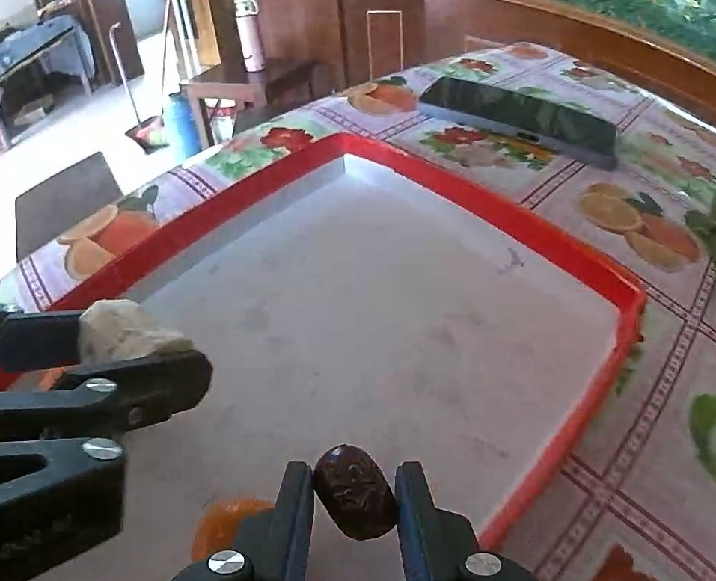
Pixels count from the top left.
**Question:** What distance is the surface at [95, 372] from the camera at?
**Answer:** 9.8 centimeters.

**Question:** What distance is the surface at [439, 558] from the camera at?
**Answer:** 7.4 centimeters.

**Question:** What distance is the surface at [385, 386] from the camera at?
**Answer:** 18.1 centimeters.

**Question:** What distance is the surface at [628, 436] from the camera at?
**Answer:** 15.9 centimeters.

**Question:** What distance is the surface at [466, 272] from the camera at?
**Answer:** 22.4 centimeters.

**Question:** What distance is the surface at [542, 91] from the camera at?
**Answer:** 39.7 centimeters.

